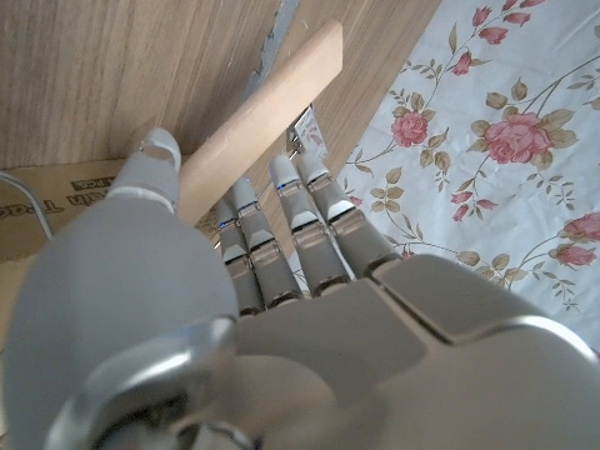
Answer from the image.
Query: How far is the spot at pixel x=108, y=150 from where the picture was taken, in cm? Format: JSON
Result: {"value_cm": 17.2}
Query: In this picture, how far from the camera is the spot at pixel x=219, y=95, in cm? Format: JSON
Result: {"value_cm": 21.9}
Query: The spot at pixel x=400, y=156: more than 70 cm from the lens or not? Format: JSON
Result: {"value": false}
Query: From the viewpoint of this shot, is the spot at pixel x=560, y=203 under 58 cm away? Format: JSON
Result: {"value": true}
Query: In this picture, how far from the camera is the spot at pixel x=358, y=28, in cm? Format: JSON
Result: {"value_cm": 31.1}
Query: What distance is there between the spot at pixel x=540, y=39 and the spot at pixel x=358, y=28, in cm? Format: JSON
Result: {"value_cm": 22.0}
